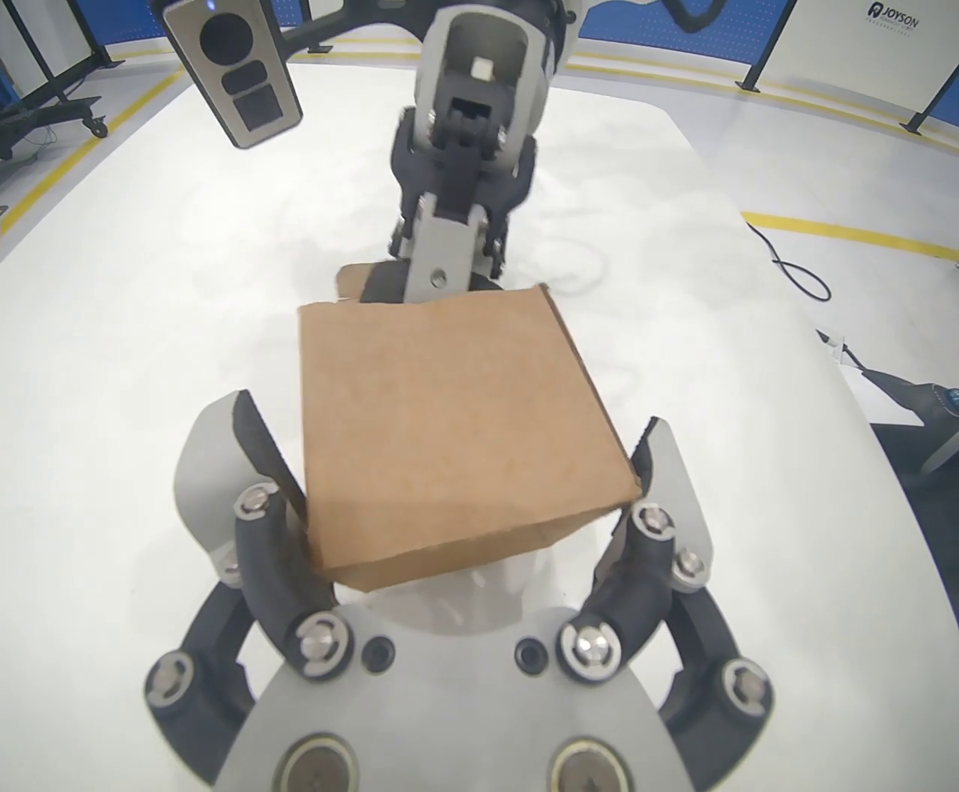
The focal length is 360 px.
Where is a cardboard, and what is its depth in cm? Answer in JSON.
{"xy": [461, 438], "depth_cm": 9.8}
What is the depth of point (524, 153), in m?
0.12
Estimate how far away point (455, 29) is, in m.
0.11
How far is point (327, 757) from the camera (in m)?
0.05
